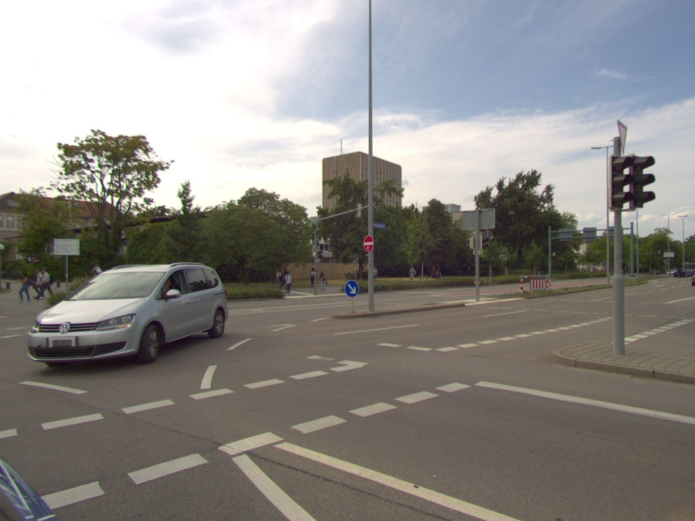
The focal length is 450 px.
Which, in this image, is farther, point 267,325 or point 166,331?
point 267,325

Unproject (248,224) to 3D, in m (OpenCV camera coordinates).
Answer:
(-7.32, -2.59, 33.44)

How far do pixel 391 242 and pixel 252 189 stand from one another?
15229 millimetres

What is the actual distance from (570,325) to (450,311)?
566 centimetres

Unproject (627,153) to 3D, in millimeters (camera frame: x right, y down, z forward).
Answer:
(4508, -1668, 7016)

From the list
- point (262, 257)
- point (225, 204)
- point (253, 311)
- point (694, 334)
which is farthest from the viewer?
point (225, 204)

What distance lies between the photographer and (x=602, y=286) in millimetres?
33039

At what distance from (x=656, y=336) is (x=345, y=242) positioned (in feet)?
121

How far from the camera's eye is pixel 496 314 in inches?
588

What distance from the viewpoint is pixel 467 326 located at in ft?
38.8

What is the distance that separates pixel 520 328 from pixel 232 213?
28.5 m

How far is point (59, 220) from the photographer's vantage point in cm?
5596

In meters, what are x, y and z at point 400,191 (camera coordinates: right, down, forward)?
(6.01, -7.66, 50.47)

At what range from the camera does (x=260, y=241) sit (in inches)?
1353

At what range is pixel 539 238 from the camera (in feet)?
253

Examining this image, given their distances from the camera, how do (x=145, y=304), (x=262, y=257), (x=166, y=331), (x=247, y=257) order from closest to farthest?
(x=145, y=304) → (x=166, y=331) → (x=262, y=257) → (x=247, y=257)

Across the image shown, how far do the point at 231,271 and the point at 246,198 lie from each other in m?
12.1

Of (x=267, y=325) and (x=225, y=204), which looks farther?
(x=225, y=204)

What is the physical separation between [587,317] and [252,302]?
62.7 ft

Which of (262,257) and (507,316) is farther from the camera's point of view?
(262,257)

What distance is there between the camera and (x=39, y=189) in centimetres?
5437

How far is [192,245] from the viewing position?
2538cm

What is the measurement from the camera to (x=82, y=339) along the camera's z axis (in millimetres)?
6885
